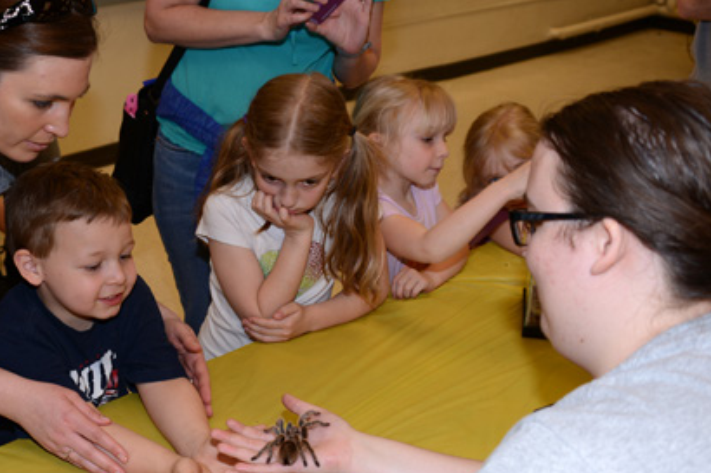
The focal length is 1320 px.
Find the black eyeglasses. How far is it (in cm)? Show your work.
Pixel: (533, 220)
Edge pixels: (508, 227), (592, 217)
Apparent size = sqrt((592 - 508)**2 + (227 - 217)**2) = 85 px
Actual size ~ 7.7 cm
Distance from the camera = focal length * actual size / apparent size = 1320 * 7.7 / 85 = 119.6 cm
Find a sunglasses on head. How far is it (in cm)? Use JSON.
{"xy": [39, 11], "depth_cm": 153.0}
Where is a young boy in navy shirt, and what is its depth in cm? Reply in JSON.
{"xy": [97, 324], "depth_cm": 175.4}
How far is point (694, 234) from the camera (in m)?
1.122
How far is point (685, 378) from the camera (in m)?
1.094
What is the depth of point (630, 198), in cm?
113.4
